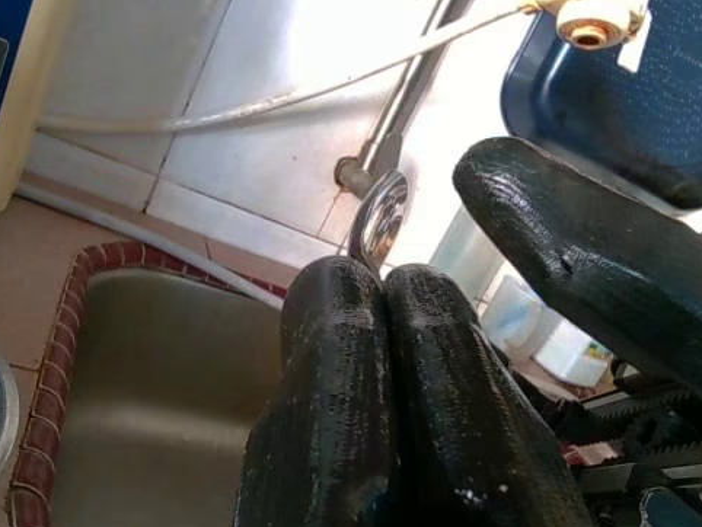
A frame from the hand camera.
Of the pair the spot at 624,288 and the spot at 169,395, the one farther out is the spot at 169,395.
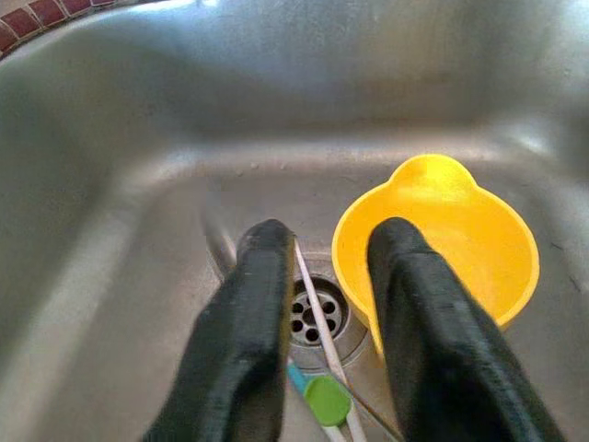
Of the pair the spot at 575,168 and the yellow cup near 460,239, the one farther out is the spot at 575,168.
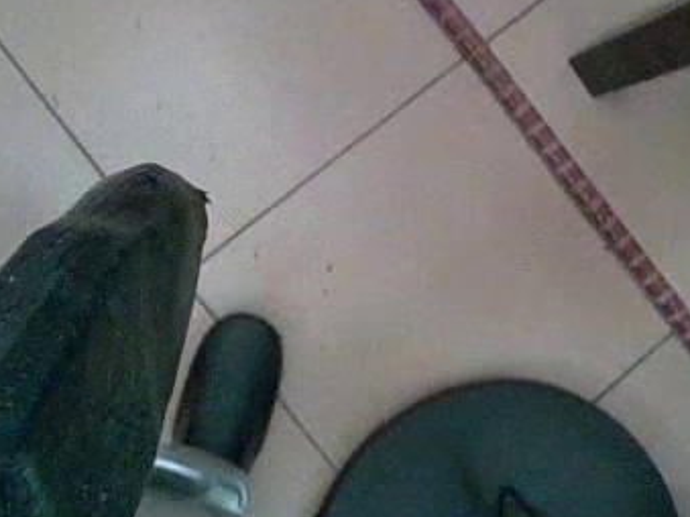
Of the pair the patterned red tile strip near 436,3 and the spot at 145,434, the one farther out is the patterned red tile strip near 436,3.
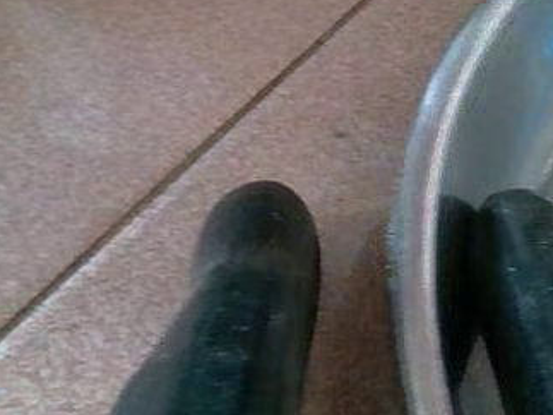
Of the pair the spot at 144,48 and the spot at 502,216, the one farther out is the spot at 144,48.
